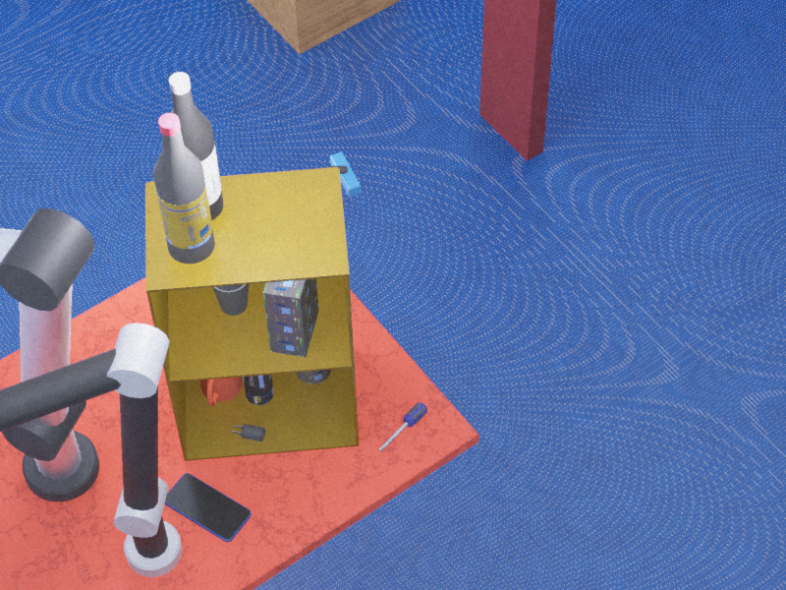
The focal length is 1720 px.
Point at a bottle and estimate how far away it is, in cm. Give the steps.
Position in the image: (182, 197)
Edge pixels: (157, 192), (204, 184)
Span in pixels = √((204 - 157)² + (192 - 184)²) = 48 px
Actual span ≈ 7.3 cm
Distance from the camera = focal length · actual span / span in pixels = 1720 · 7.3 / 48 = 261.6 cm
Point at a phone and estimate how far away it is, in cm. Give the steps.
Position in the image: (207, 507)
Edge pixels: (173, 486), (241, 527)
Span in pixels = √((241 - 173)² + (527 - 486)²) = 79 px
Actual span ≈ 15.1 cm
Distance from the camera = focal length · actual span / span in pixels = 1720 · 15.1 / 79 = 328.8 cm
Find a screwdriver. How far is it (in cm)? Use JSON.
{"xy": [408, 421], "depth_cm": 315.5}
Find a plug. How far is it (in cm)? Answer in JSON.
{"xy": [251, 432], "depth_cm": 314.0}
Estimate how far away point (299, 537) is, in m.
3.045
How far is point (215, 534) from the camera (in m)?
3.042
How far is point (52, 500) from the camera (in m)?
3.083
